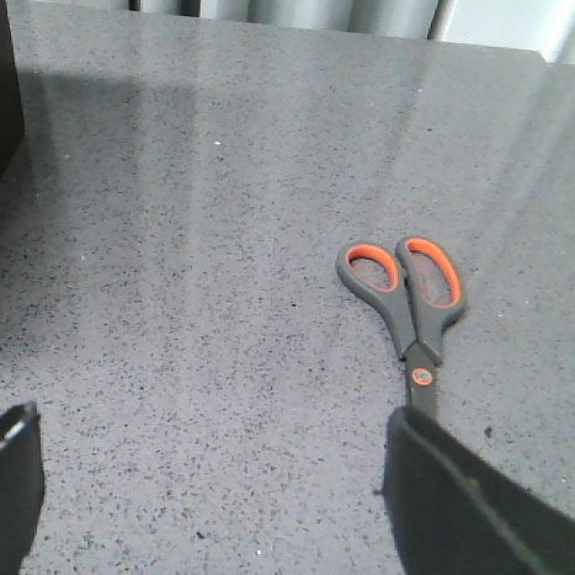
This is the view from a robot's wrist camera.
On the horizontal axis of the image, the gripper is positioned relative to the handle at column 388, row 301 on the left.
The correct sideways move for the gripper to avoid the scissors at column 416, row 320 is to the left.
